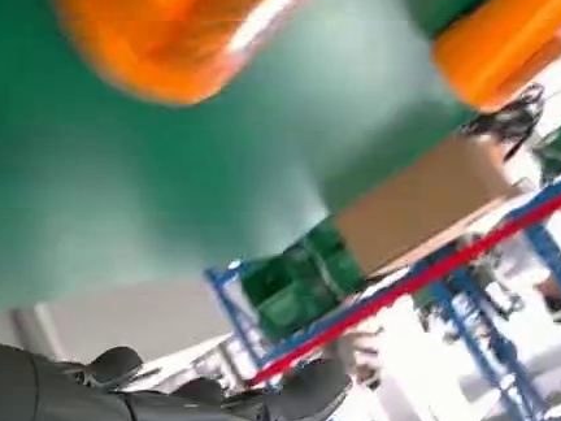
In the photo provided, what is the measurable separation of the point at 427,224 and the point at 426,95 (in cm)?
25.8

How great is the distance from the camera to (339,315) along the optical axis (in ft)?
9.388

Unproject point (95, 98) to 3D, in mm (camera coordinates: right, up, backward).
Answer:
(-114, 69, -339)

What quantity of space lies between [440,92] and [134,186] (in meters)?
0.365

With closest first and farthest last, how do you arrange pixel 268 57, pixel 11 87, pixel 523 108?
pixel 11 87
pixel 268 57
pixel 523 108

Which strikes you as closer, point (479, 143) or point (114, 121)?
point (114, 121)

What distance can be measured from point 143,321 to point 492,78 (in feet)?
3.765

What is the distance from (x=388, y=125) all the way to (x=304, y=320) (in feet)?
7.932

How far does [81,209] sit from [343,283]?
2.399 meters

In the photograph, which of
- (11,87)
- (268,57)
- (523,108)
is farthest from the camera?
(523,108)

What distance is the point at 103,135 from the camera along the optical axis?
1.246 feet

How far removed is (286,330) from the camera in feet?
9.974

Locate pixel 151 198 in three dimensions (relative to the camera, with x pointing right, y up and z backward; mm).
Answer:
(-120, 11, -510)

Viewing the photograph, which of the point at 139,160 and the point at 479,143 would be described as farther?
the point at 479,143

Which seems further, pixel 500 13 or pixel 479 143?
pixel 479 143

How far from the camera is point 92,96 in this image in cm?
33.6

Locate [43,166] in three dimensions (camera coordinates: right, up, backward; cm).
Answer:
(-16.4, 3.0, -37.4)

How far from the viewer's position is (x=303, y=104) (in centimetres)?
50.2

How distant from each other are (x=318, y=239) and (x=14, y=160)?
2.505 metres

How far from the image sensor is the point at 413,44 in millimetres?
514

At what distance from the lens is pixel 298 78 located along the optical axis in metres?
0.457

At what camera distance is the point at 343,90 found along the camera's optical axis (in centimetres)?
52.1

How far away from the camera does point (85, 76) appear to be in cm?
31.6
